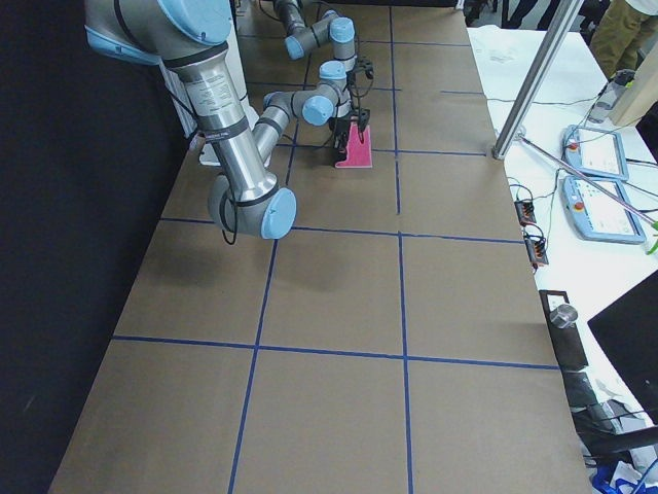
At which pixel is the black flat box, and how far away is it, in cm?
(569, 347), 106.2 cm
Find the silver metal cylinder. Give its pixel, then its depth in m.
(562, 316), 1.089 m
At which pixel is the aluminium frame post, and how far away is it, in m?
(534, 86), 1.176 m
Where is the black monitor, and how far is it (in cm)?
(626, 331), 88.3 cm
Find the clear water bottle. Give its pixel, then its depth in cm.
(602, 111), 164.5 cm
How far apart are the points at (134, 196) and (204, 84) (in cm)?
76.6
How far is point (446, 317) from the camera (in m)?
1.074
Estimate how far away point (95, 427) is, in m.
0.912
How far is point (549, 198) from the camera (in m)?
1.469
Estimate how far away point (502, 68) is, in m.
1.985
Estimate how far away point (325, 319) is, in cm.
106.9
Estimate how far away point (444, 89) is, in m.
1.706
